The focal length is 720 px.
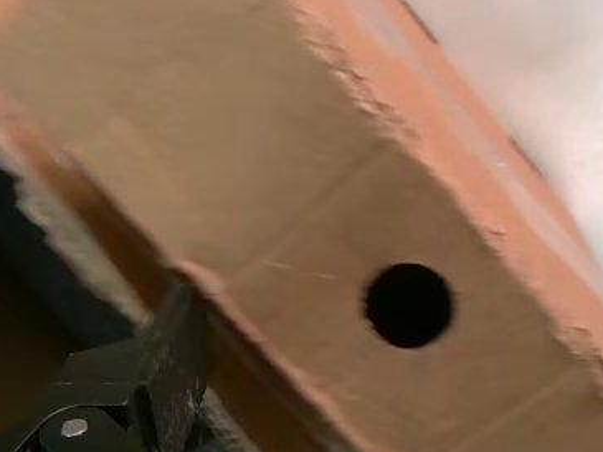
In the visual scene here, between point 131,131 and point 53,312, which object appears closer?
point 131,131

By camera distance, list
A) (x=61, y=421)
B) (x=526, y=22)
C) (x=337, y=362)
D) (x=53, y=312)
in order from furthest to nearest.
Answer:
(x=53, y=312) > (x=526, y=22) > (x=337, y=362) > (x=61, y=421)

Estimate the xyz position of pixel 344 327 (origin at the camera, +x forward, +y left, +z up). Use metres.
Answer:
(0.141, -0.009, -0.020)

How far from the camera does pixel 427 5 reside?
34.8cm

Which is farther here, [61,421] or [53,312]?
[53,312]

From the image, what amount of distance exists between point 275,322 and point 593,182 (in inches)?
10.99

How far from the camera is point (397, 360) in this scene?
0.460 feet

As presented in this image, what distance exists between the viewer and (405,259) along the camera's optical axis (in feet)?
0.441

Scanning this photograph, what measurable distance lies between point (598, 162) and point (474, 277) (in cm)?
26.7

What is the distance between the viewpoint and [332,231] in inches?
5.36

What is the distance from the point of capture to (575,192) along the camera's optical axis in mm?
372

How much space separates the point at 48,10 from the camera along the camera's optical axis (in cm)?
13.8

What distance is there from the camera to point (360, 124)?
0.129 metres

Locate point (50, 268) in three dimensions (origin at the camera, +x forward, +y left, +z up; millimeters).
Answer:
(460, 153, -27)

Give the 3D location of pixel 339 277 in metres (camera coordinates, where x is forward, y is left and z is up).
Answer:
(0.138, -0.008, -0.010)

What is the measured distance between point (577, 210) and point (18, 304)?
1.153 ft

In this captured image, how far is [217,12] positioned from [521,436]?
0.323 ft

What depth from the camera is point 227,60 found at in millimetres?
132

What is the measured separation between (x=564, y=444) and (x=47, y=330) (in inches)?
16.36

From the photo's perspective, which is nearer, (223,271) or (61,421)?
(61,421)

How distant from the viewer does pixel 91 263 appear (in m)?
0.195

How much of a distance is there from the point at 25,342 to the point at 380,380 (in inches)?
15.57

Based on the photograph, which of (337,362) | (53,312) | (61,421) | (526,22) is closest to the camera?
(61,421)
